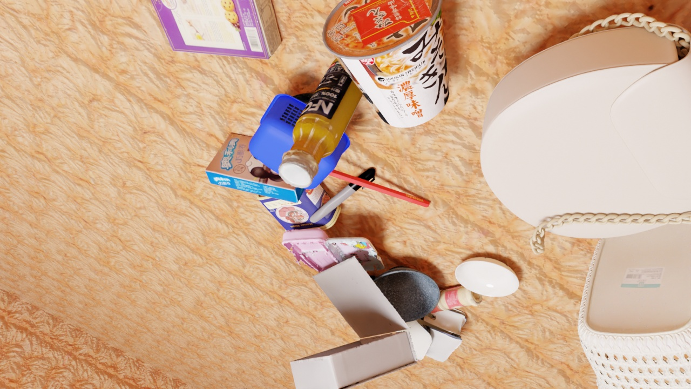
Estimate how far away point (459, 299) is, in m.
0.896
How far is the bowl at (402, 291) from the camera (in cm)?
91.8
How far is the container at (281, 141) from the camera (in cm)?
64.0
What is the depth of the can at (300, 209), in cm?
83.9
